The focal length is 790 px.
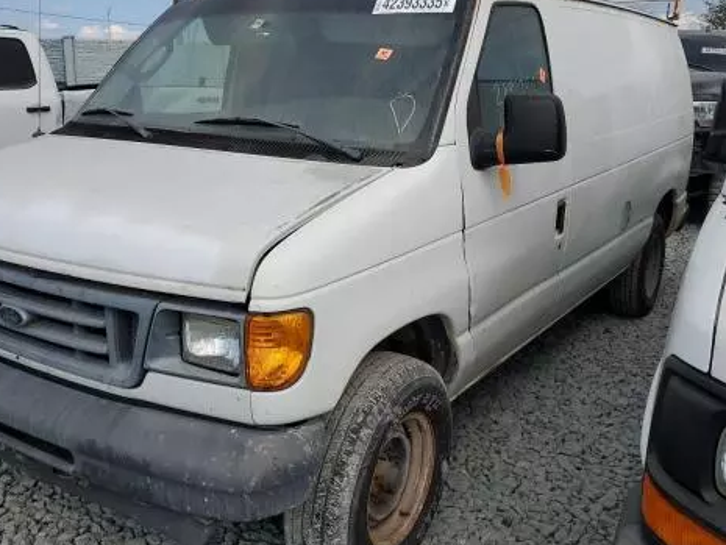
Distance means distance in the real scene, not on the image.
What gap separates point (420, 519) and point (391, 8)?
2.01 metres

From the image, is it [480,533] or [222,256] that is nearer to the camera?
[222,256]

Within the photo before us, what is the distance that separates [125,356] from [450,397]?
1.33 metres

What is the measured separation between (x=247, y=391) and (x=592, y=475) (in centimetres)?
200

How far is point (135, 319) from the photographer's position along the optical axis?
231 cm

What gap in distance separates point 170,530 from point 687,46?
10.4 metres

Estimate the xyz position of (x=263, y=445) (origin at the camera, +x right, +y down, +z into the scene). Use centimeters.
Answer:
(-28, 49, 222)

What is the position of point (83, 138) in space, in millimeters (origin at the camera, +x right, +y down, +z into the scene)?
(-1205, -579, 3345)

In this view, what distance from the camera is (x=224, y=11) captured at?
3.66 meters

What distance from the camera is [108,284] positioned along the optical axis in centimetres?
232

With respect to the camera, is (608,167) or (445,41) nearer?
(445,41)

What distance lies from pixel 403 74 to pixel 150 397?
5.13 feet

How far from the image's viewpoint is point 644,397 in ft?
14.4

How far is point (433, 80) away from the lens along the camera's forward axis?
3004 mm

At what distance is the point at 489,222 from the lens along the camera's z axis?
10.3 ft

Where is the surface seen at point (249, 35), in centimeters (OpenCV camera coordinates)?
(-51, -105, 346)

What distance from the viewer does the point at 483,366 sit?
3.41 meters

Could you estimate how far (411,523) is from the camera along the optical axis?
2874 mm

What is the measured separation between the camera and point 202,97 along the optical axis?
3365 mm

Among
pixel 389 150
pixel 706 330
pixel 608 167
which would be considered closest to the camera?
pixel 706 330

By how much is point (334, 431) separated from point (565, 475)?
1555 mm

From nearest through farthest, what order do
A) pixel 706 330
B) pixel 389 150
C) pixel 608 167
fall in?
pixel 706 330 → pixel 389 150 → pixel 608 167

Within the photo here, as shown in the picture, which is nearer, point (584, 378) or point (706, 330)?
point (706, 330)
